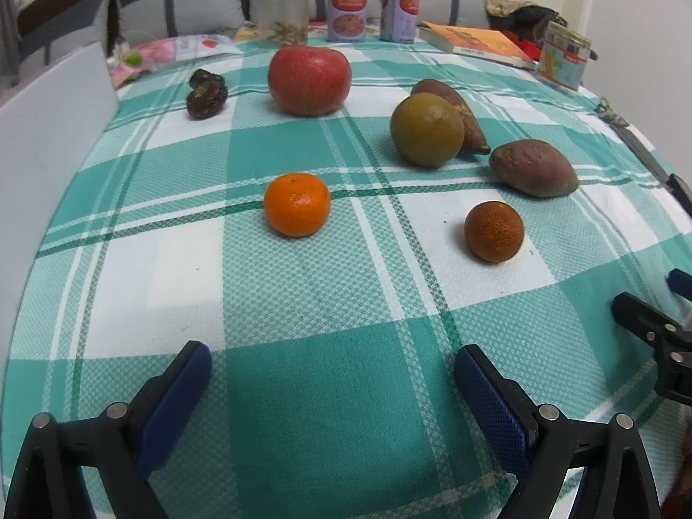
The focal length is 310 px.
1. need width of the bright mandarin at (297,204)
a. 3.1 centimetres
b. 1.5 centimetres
a
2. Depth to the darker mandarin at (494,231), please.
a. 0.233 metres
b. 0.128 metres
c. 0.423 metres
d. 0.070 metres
b
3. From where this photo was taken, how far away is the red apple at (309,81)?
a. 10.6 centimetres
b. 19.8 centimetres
b
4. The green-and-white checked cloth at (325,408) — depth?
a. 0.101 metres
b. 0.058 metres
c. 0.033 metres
a
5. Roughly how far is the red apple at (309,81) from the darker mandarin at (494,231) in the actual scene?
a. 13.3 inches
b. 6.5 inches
b
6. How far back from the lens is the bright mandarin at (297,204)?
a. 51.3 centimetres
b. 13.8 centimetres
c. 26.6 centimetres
b
